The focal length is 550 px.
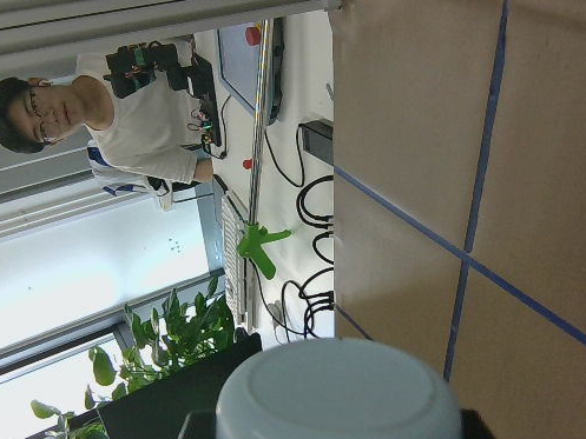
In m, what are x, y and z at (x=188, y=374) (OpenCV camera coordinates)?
(-0.190, 0.282, 0.984)

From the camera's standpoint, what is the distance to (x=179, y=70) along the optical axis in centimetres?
122.4

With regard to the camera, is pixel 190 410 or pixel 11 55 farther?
pixel 190 410

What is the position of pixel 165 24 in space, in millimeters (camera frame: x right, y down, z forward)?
(-115, -177, 502)

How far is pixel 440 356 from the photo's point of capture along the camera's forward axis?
64.5 cm

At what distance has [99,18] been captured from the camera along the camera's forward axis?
18.63 inches

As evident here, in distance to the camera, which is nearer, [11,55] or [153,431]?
[11,55]

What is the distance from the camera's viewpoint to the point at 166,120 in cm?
160.1

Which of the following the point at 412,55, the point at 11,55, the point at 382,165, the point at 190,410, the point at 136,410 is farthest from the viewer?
the point at 190,410

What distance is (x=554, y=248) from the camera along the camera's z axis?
0.452 metres

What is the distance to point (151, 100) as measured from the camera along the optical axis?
60.99 inches

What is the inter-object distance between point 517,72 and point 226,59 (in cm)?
71.2

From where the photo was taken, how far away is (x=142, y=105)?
154.4 centimetres

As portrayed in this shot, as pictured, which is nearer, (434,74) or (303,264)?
(434,74)

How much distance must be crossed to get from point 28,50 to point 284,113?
0.547 meters

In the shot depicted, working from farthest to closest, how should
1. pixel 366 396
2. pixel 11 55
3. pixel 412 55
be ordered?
pixel 412 55 → pixel 11 55 → pixel 366 396

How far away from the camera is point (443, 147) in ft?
1.739

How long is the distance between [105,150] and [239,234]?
572 mm

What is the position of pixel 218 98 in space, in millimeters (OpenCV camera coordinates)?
(-164, -267, 1219)

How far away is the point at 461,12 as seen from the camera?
463 millimetres

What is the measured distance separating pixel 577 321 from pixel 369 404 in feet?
1.327

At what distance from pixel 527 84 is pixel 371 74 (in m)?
0.198

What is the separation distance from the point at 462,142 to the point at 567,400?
9.95 inches
